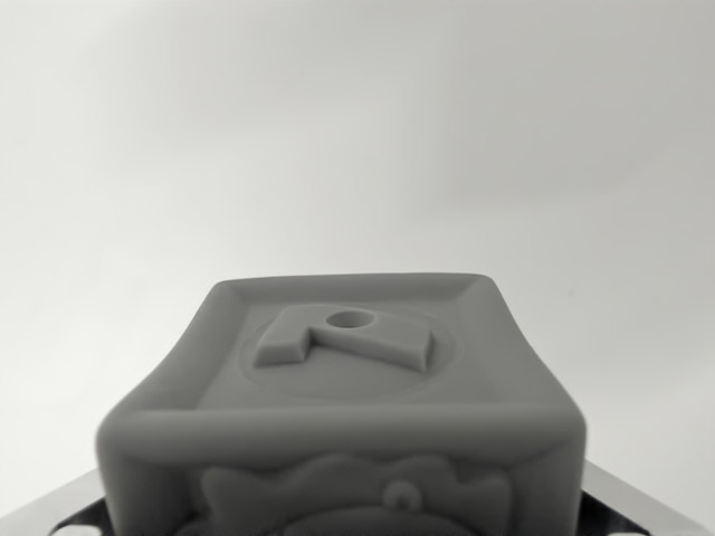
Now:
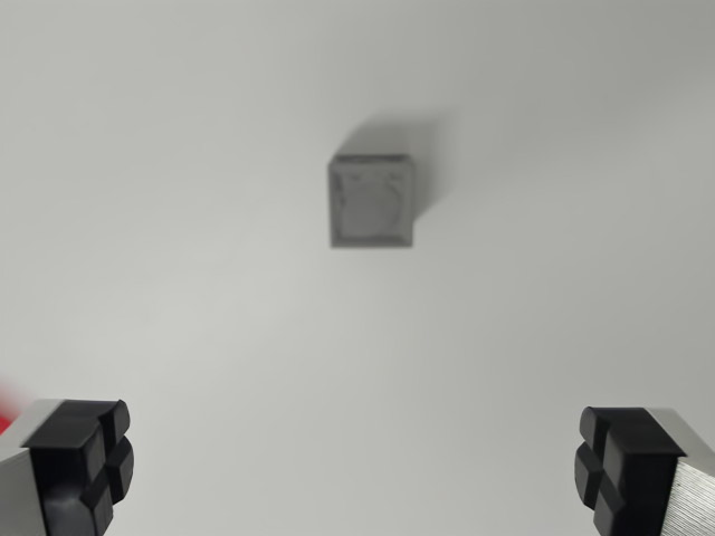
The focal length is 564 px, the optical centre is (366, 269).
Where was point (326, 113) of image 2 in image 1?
[267, 117]
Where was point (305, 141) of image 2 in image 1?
[226, 173]
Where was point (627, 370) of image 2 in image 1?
out of view
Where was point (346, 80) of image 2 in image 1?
[307, 49]
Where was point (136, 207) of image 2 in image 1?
out of view
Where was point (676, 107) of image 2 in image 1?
out of view
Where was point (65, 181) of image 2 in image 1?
out of view
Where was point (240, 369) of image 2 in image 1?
out of view
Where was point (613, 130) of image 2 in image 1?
out of view
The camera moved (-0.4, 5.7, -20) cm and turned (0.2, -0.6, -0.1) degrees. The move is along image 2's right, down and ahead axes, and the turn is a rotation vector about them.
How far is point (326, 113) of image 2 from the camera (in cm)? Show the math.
Same point in image 1: (267, 117)
Lens distortion: small
With the camera's turn undone = (267, 117) rotated by (-0.2, 0.6, 0.1) degrees = (273, 119)
Shift in x = 273 - 326 = -53 px
Pixels from centre = 273 - 366 = -93 px
Depth = (focal length * move right - pixels from centre * move ahead) / shift = (564 * (-0.4) - (-93) * (-20)) / (-53) = (-225.6 - 1860) / (-53) = -2085.6 / (-53) = 39.4 cm
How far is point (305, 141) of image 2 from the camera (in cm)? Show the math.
Same point in image 1: (226, 173)
Lens distortion: small
With the camera's turn undone = (226, 173) rotated by (-0.2, 0.6, 0.1) degrees = (232, 175)
Shift in x = 232 - 305 = -73 px
Pixels from centre = 232 - 366 = -134 px
Depth = (focal length * move right - pixels from centre * move ahead) / shift = (564 * (-0.4) - (-134) * (-20)) / (-73) = (-225.6 - 2680) / (-73) = -2905.6 / (-73) = 39.8 cm
